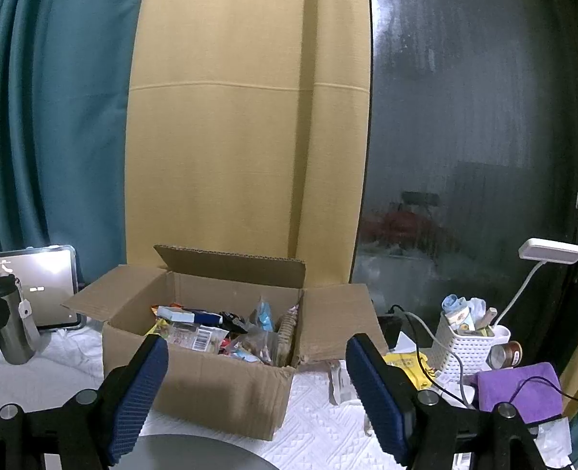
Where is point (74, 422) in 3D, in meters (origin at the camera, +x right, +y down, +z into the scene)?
(-0.055, 0.049, 0.051)

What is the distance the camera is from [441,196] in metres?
0.81

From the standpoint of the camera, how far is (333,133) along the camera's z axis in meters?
0.43

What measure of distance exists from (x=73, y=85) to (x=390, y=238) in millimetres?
888

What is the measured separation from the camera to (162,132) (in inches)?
18.11

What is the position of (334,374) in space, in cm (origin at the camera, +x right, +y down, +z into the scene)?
(8.4, 24.2, 47.7)

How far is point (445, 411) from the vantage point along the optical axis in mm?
64

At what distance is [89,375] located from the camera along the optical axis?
0.38 metres

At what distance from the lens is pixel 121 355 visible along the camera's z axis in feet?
1.11

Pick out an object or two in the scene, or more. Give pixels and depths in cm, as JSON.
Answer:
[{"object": "snacks", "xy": [222, 333], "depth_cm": 44.8}, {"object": "white-covered table", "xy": [338, 430], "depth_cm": 36.6}]

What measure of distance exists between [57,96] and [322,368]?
2.475ft

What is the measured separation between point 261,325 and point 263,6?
57.2 centimetres

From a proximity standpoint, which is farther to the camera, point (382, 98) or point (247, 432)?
point (382, 98)

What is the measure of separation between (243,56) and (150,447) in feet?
2.04

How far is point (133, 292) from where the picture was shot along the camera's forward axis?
0.44 meters

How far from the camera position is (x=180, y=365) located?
329mm

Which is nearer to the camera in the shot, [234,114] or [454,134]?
[234,114]

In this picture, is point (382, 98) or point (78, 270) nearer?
point (78, 270)
